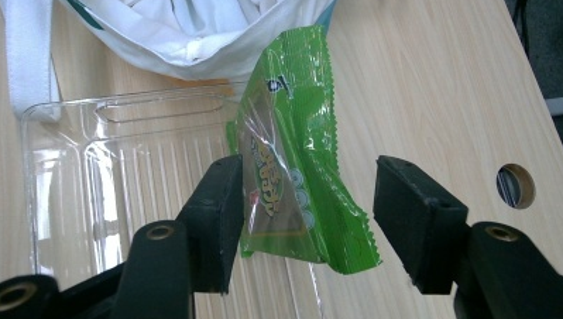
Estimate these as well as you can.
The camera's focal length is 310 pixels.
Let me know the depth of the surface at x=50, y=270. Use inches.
9.1 inches
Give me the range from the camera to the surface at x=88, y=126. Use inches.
10.1 inches
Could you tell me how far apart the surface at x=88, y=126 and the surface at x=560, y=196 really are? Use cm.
48.0 centimetres
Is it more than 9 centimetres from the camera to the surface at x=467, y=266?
no
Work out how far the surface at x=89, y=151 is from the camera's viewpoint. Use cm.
25.3 centimetres
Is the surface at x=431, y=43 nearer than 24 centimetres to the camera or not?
no
